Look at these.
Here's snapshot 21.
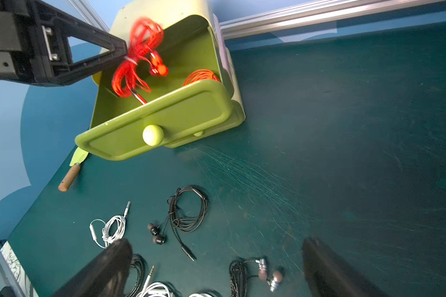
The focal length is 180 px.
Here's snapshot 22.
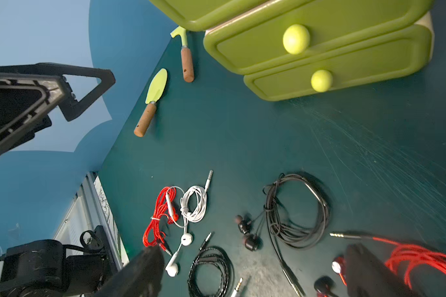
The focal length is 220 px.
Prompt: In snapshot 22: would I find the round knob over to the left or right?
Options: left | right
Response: right

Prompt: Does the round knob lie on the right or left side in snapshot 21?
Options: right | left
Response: left

